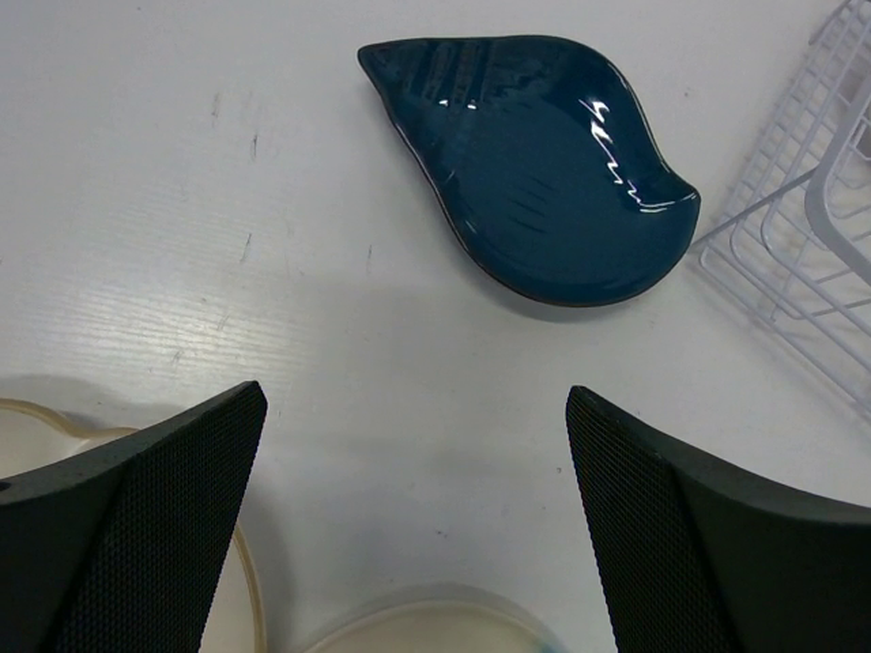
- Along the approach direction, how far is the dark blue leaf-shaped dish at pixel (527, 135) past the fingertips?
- approx. 20.9 cm
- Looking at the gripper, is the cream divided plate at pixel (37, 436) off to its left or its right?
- left
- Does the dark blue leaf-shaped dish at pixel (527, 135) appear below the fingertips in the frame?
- no
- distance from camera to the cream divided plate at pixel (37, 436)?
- approx. 23.5 cm
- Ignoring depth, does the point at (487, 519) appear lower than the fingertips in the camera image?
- yes
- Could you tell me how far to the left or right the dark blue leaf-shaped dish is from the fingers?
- 5.9 cm right
